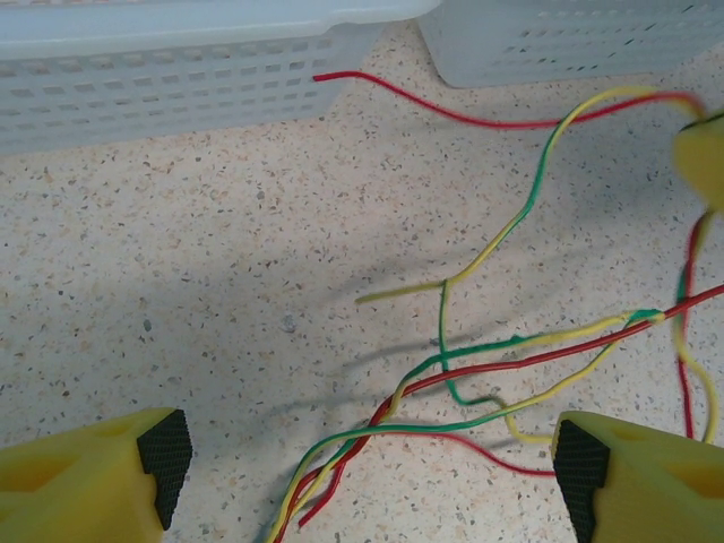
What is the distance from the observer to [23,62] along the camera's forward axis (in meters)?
0.144

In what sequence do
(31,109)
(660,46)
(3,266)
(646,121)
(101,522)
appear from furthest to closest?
1. (646,121)
2. (660,46)
3. (3,266)
4. (31,109)
5. (101,522)

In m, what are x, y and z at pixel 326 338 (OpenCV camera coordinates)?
(-0.017, 0.033, 0.212)

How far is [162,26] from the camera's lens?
0.130 metres

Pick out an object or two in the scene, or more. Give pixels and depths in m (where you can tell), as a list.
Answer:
- twisted cables (391, 410)
- speckled bench (170, 283): 0.208 m

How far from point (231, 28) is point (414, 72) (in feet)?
0.569

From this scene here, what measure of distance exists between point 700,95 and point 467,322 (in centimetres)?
27.5

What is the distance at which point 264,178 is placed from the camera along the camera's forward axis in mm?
237

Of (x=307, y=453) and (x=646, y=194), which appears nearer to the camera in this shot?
(x=307, y=453)

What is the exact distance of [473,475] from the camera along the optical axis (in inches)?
7.94

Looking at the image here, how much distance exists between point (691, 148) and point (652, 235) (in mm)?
124

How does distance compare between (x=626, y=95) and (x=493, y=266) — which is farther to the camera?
(x=626, y=95)

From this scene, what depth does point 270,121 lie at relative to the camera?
24.1cm

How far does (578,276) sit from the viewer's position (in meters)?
0.251

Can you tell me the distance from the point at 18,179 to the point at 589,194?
31.6cm

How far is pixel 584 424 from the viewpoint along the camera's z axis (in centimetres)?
8.2

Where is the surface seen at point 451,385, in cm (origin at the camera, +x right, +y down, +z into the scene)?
(4.4, 5.6, 21.4)

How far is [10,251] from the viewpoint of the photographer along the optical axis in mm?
200
